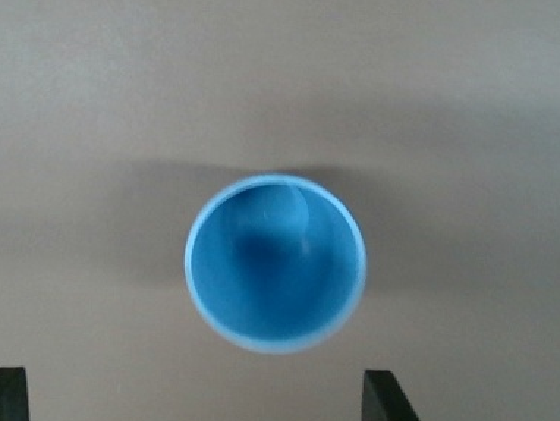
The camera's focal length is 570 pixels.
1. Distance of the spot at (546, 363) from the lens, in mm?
approximately 389 mm
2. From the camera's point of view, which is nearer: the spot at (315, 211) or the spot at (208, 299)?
the spot at (208, 299)
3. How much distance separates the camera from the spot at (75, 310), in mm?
approximately 361 mm
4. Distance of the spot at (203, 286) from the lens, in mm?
approximately 276 mm
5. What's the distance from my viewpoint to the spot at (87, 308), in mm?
approximately 361 mm
